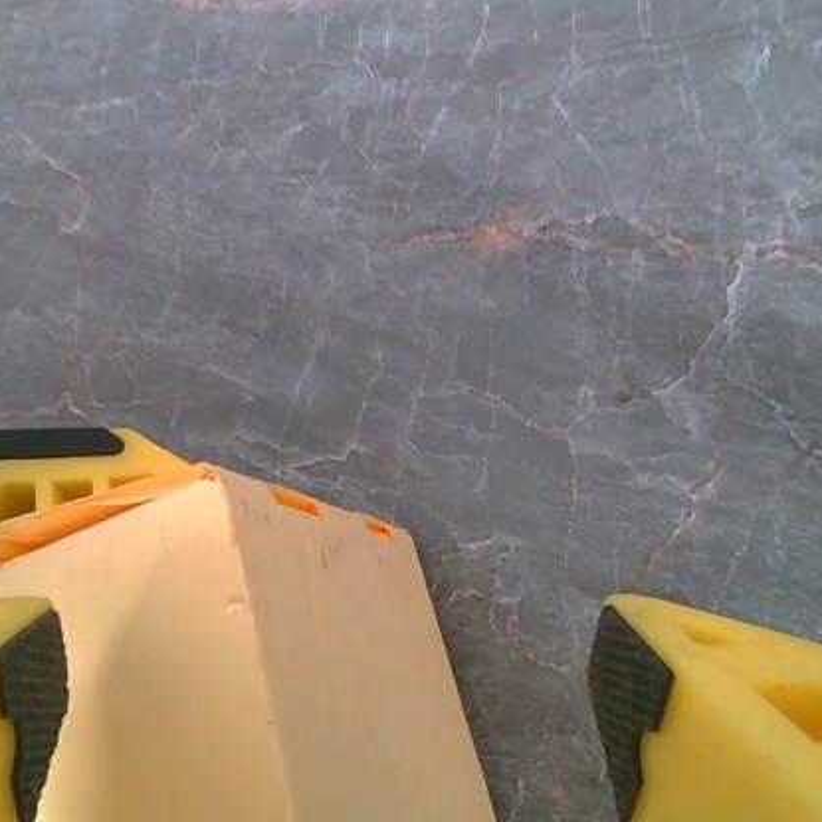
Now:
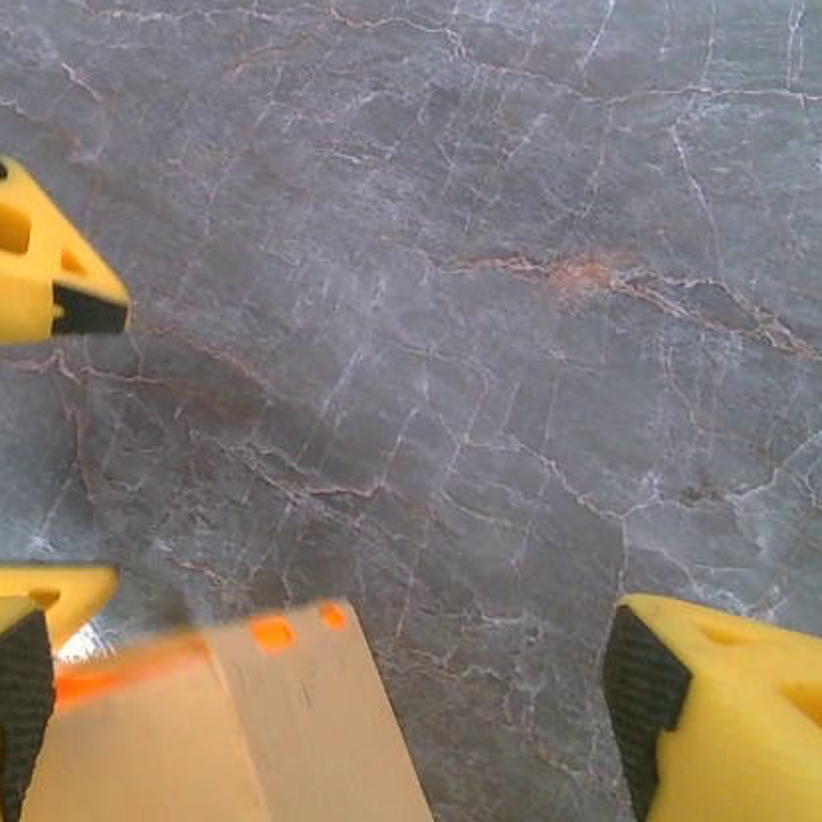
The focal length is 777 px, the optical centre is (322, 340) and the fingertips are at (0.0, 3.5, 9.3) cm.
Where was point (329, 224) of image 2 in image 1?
[280, 238]
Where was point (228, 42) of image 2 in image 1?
[177, 109]
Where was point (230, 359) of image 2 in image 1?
[212, 368]
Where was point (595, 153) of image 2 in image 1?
[492, 131]
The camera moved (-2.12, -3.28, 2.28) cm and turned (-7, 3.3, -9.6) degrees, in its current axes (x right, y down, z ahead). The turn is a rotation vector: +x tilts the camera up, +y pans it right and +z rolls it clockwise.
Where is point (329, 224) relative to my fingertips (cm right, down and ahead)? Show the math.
In image 1: (280, 238)
Lens distortion: small
With the camera's turn undone = (280, 238) rotated by (7, -3.3, 9.6) degrees = (260, 130)
Disparity in y = 130 - 224 = -94 px
Pixels from centre = 130 - 340 = -210 px
Depth = (focal length * move down - pixels from centre * move ahead) / disparity = (777 * (-3.28) - (-210) * 2.28) / (-94) = (-2548.56 - (-478.8)) / (-94) = -2069.76 / (-94) = 22.0 cm
Right of the camera = (x - centre x) * depth / focal length = (329 - 322) * 22.0 / 777 = 0.2 cm
Down from the camera = (y - centre y) * depth / focal length = (224 - 340) * 22.0 / 777 = -3.3 cm
Offset = (right, down, depth) - fingertips = (0.2, -3.3, 22.0) - (0.0, 3.5, 9.3) = (0.2, -6.8, 12.7) cm
Between the fingers? no
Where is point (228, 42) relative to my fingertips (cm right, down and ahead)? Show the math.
In image 1: (177, 109)
Lens distortion: small
With the camera's turn undone = (177, 109) rotated by (7, -3.3, 9.6) degrees = (174, -28)
Disparity in y = -28 - 42 = -70 px
Pixels from centre = -28 - 340 = -368 px
Depth = (focal length * move down - pixels from centre * move ahead) / disparity = (777 * (-3.28) - (-368) * 2.28) / (-70) = (-2548.56 - (-839.04)) / (-70) = -1709.52 / (-70) = 24.4 cm
Right of the camera = (x - centre x) * depth / focal length = (228 - 322) * 24.4 / 777 = -3.0 cm
Down from the camera = (y - centre y) * depth / focal length = (42 - 340) * 24.4 / 777 = -9.4 cm
Offset = (right, down, depth) - fingertips = (-3.0, -9.4, 24.4) - (0.0, 3.5, 9.3) = (-3.0, -12.9, 15.1) cm
Between the fingers? no
